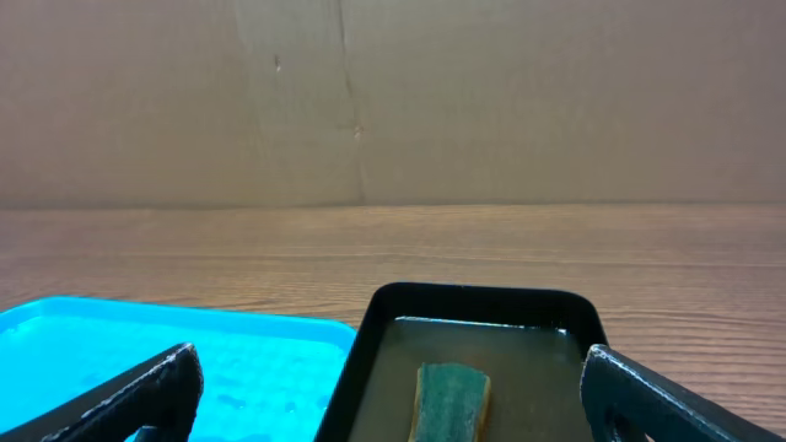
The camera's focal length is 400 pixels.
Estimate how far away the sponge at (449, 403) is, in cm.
26.5
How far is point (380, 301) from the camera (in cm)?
36.8
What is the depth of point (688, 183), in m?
0.580
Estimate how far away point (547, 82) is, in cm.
54.6
